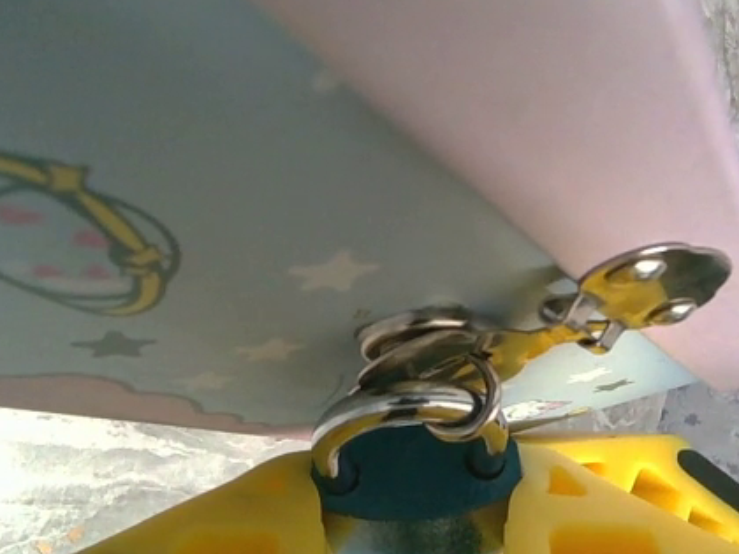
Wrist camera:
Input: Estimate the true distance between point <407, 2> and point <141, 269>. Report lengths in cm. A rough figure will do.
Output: 3
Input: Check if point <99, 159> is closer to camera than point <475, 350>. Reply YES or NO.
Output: YES
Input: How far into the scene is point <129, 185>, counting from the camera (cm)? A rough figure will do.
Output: 5
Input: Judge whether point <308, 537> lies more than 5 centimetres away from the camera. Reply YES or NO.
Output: YES
